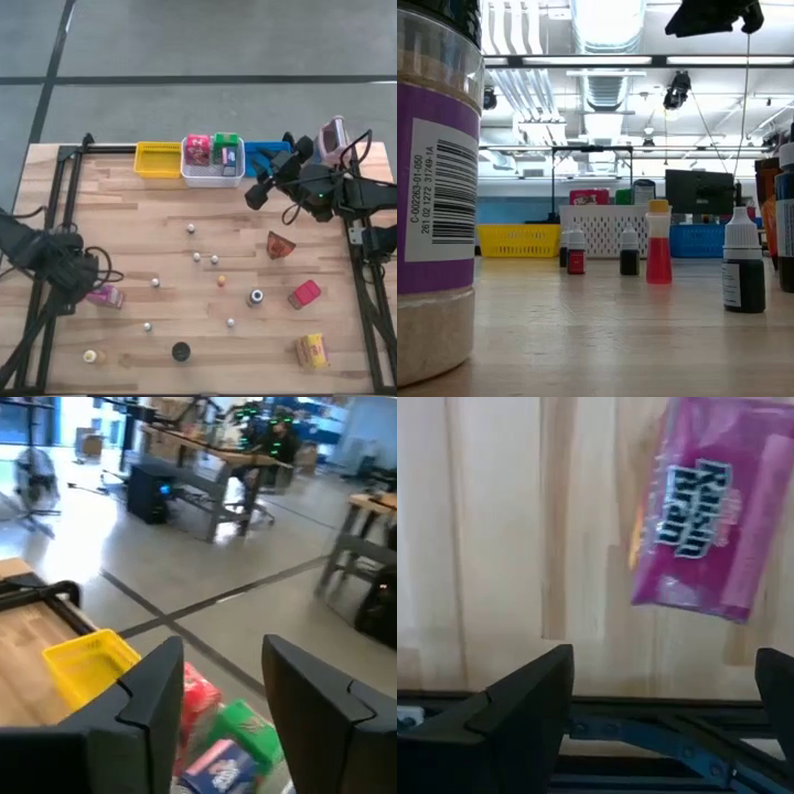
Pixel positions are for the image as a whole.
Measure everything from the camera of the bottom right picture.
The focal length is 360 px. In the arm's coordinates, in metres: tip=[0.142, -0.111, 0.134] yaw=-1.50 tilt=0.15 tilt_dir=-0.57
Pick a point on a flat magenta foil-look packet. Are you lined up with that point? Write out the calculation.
Flat magenta foil-look packet: pixel (717, 505)
Spot straight below the gripper: (631, 581)
Gap right in the picture ≈ 0.016 m
Gap up in the picture ≈ 0.046 m
Picture right, in the arm's axes = (cos(yaw), sin(yaw)) = (cos(-1.50), sin(-1.50)) = (0.071, -0.997)
Picture up, in the arm's axes = (-sin(yaw), cos(yaw)) = (0.997, 0.071)
Move = gap right × picture right + gap up × picture up = 0.016 × (0.071, -0.997) + 0.046 × (0.997, 0.071) = (0.047, -0.013) m
Target = tip + move = (0.142, -0.111) + (0.047, -0.013) = (0.189, -0.124) m
Length of the move = √(0.047² + (-0.013)²) = 0.049 m
Lined up (within 0.02 m)? 0.049 ≥ 0.02, so no
